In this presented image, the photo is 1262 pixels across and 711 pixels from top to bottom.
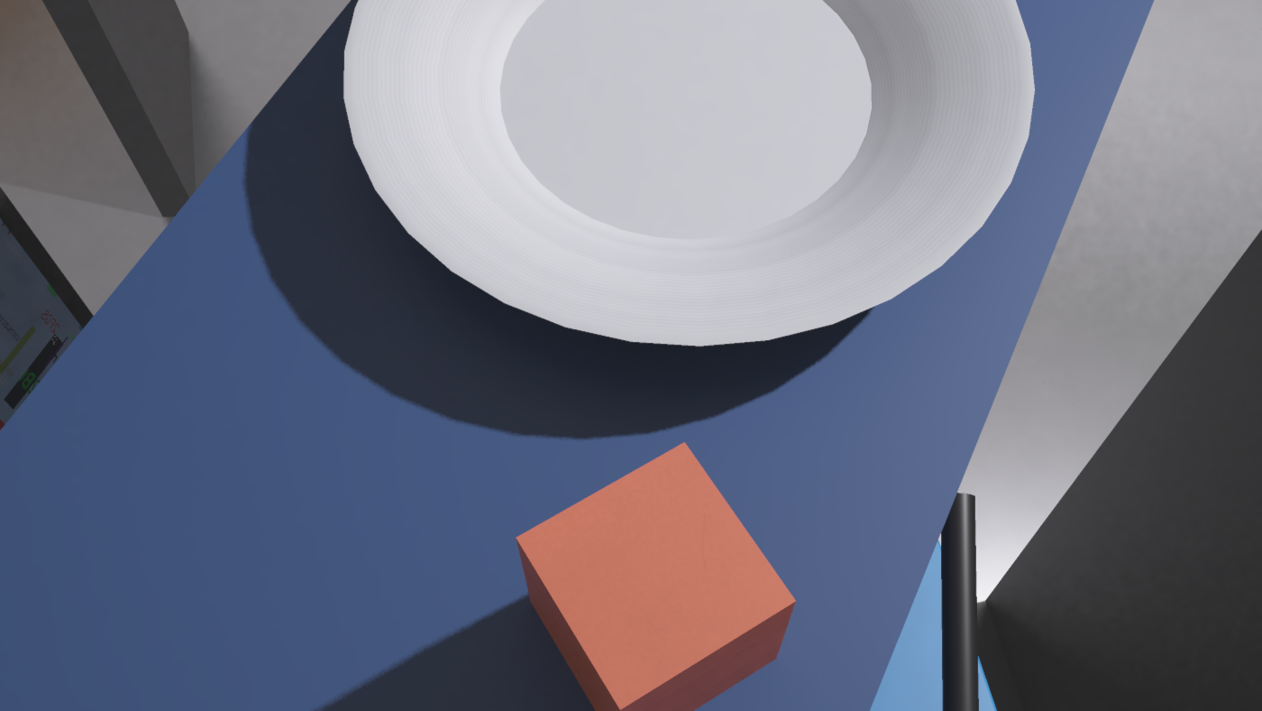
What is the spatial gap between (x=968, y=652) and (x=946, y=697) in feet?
0.098

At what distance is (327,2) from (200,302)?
2301mm

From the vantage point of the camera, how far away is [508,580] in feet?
0.821

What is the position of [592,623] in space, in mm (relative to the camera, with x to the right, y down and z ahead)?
(-6, 44, 211)

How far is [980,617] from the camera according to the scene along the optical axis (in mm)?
1839

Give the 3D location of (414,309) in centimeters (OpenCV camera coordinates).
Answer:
(-4.8, -1.0, 28.1)

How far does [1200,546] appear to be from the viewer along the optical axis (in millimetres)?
1218

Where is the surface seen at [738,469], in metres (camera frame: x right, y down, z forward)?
(0.022, 0.023, 0.262)

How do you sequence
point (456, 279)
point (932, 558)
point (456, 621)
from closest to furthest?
point (456, 621), point (456, 279), point (932, 558)

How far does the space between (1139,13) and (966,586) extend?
52.6 cm

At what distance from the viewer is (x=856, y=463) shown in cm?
26.2

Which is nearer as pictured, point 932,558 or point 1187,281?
point 932,558

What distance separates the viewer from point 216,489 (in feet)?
0.853

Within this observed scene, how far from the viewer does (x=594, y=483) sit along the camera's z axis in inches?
10.24

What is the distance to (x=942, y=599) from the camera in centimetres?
79.6

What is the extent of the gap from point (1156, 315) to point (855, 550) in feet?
6.589

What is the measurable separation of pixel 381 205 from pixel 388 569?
8.9 centimetres

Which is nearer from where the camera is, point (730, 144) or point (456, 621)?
point (456, 621)

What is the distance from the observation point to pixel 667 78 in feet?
1.008

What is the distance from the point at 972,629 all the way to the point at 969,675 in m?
0.028

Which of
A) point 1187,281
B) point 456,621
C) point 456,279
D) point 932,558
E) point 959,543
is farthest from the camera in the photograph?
point 1187,281

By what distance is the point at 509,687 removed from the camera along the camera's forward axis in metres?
0.240
